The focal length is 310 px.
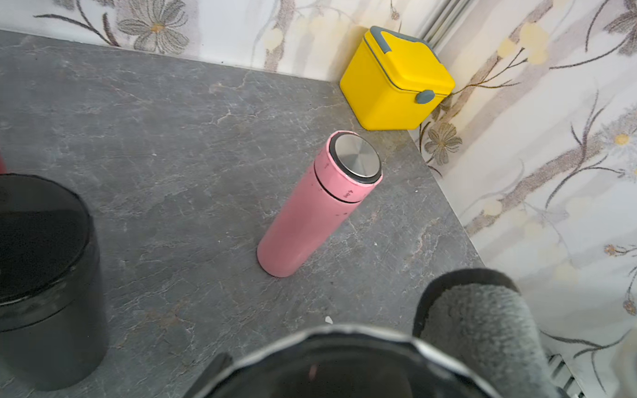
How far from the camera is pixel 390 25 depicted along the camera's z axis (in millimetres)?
731

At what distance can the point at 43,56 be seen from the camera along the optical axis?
454 millimetres

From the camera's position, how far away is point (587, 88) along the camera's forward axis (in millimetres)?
540

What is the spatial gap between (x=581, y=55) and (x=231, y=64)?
0.68 metres

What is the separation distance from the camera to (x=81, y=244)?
0.15 meters

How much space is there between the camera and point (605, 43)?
1.677 ft

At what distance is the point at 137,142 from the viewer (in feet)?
1.48

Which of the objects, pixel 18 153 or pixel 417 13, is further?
pixel 417 13

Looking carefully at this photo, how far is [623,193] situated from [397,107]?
0.45 m

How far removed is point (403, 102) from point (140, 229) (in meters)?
0.55

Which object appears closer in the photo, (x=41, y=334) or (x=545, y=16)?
(x=41, y=334)

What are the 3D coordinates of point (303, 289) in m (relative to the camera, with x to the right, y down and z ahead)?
(-0.018, 0.119, 0.446)

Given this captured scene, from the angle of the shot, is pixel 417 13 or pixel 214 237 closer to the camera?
pixel 214 237

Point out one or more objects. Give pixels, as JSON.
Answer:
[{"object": "cloth", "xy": [488, 340]}]

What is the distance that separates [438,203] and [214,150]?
1.647 ft

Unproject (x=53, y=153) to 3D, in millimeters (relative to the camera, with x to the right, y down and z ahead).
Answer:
(-305, -50, 395)

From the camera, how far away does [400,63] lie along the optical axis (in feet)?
2.07

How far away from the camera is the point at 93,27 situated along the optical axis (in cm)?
51.1
